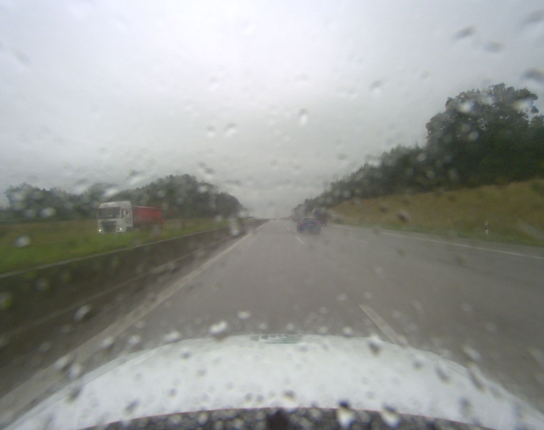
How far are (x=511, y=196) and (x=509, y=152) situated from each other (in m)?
44.2

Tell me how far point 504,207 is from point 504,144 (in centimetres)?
4326

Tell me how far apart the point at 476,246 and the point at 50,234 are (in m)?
43.2

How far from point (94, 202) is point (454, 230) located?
247ft

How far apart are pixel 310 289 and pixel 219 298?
191 cm

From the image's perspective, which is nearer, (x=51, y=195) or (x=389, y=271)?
(x=389, y=271)

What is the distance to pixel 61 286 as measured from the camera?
4.51 m

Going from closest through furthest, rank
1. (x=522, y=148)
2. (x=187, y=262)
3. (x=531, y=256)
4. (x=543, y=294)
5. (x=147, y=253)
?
(x=543, y=294) < (x=147, y=253) < (x=187, y=262) < (x=531, y=256) < (x=522, y=148)

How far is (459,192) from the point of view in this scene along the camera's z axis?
1528 inches

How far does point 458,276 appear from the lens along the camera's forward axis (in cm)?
788

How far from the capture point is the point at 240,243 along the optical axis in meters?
18.1

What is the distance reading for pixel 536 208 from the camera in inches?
879

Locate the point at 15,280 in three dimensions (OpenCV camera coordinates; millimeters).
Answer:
(-3009, 760, 3752)

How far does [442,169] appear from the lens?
67717mm

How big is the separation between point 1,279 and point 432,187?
7938 centimetres

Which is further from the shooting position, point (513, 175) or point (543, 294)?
point (513, 175)

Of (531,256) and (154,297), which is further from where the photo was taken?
(531,256)

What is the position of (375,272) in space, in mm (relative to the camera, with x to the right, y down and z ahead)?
(2777, 1539, 8611)

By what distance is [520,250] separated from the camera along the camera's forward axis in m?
12.7

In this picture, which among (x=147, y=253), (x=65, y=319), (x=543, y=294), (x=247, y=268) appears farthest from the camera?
(x=247, y=268)

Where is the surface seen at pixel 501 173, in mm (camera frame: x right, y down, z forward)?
(43649, -7871, 61056)

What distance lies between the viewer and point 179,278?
8.02 metres

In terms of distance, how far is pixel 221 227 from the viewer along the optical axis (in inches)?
736
